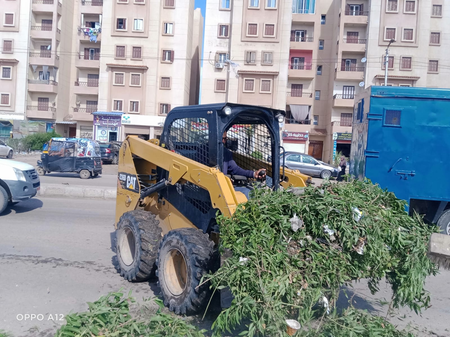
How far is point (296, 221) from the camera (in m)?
3.361
